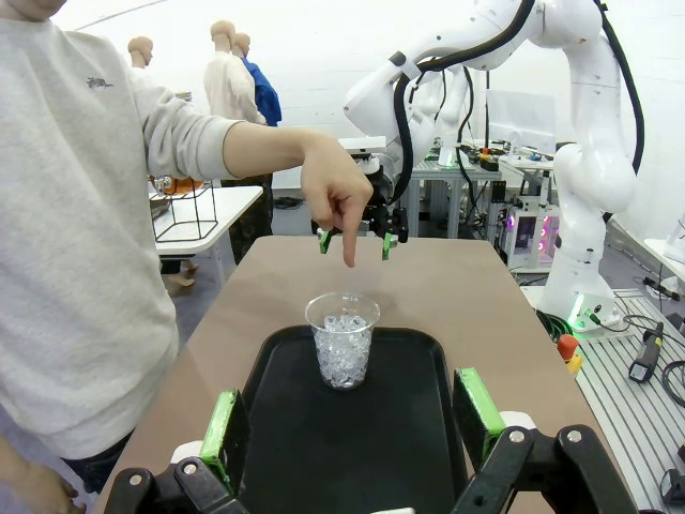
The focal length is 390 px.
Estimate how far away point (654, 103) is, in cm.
218.2
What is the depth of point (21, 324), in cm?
30.5
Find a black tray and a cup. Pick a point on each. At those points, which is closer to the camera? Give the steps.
Black tray: pixel (369, 449), depth ~ 41.1 cm
Cup: pixel (344, 318), depth ~ 49.7 cm
Comparison: 41.1 < 49.7
Answer: black tray
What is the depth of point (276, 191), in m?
4.173
